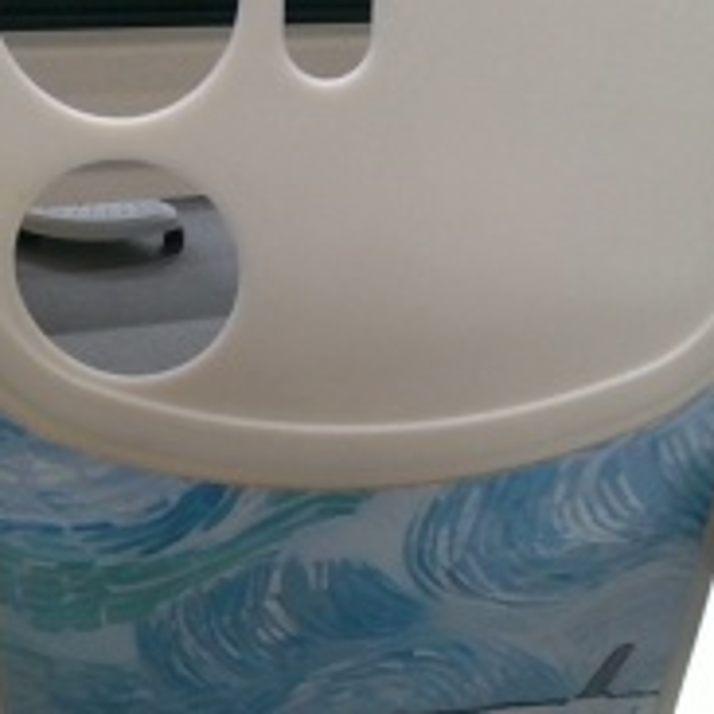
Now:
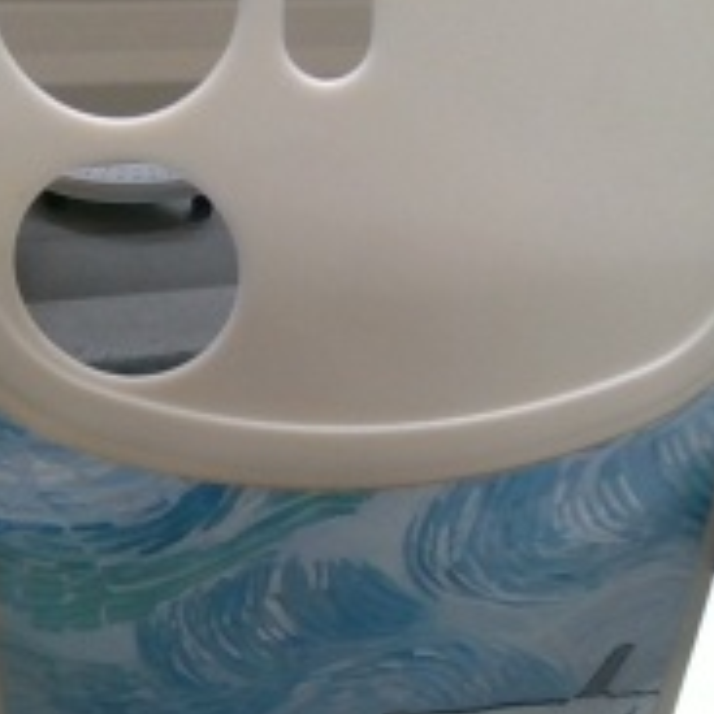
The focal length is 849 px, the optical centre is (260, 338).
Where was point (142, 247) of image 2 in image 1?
[115, 284]
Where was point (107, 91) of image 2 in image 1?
hidden
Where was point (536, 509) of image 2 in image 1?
moved
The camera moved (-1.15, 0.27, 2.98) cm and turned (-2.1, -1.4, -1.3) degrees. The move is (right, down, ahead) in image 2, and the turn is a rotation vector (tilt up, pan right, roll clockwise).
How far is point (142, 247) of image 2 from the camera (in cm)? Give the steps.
Match in image 1: (115, 284)
Lens distortion: small
Without the rotation = (115, 284) rotated by (2.1, 1.4, 1.3) degrees = (137, 250)
Disparity in x = 137 − 142 = -5 px, too small to triangulate
Depth ≈ 175.6 cm
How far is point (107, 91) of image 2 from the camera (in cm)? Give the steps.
Match in image 1: hidden, so can't triangulate
Depth ≈ 127.9 cm
